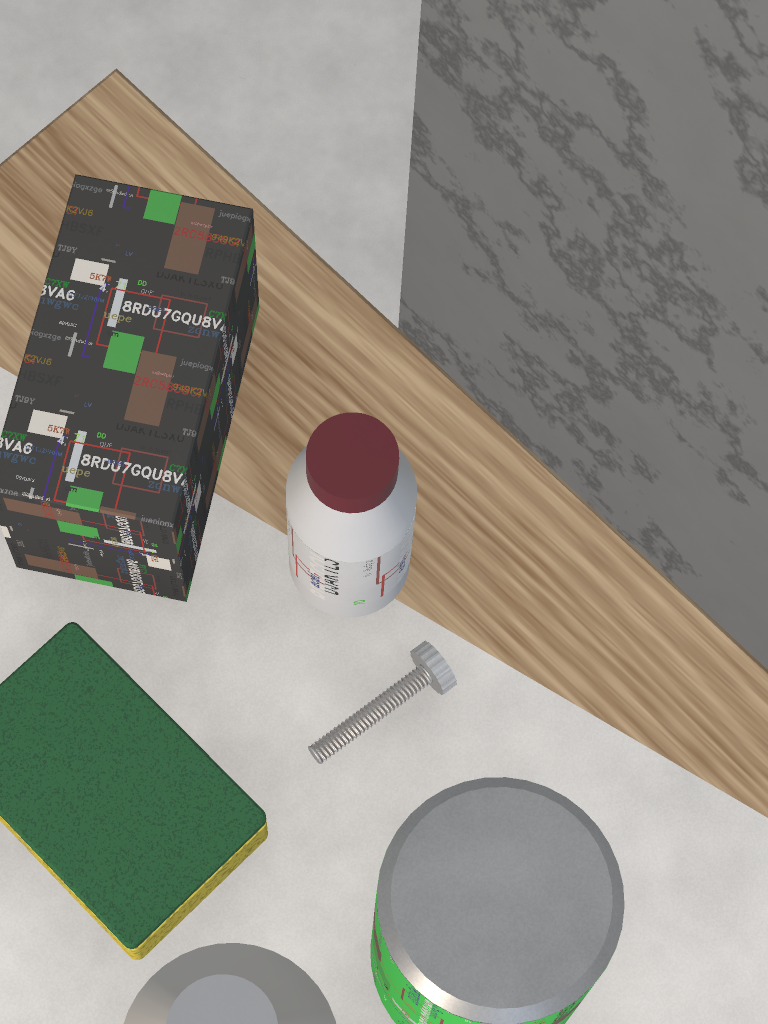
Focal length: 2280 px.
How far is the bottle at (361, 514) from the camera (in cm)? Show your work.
Physical size ≈ 4.2 cm
Opposite edges: (287, 514), (414, 514)
Size in the image = 414 - 287 = 127 px
Depth = focal length × physical size / size in the image = 2280 × 4.2 / 127 = 75.4 cm
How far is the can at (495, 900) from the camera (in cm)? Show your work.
Physical size ≈ 7.4 cm
Opposite edges: (376, 900), (623, 900)
Size in the image = 623 - 376 = 247 px
Depth = focal length × physical size / size in the image = 2280 × 7.4 / 247 = 68.3 cm
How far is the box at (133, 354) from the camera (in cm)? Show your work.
Physical size ≈ 14.2 cm
Opposite edges: (78, 579), (174, 193)
Size in the image = √((174 - 78)² + (579 - 193)²) = 398 px
Depth = focal length × physical size / size in the image = 2280 × 14.2 / 398 = 81.3 cm
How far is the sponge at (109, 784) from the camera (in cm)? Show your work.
Physical size ≈ 6.4 cm
Opposite edges: (34, 856), (174, 722)
Size in the image = √((174 - 34)² + (856 - 722)²) = 194 px
Depth = focal length × physical size / size in the image = 2280 × 6.4 / 194 = 75.2 cm
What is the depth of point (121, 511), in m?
0.746
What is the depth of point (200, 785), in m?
0.767
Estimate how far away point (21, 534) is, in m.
0.785
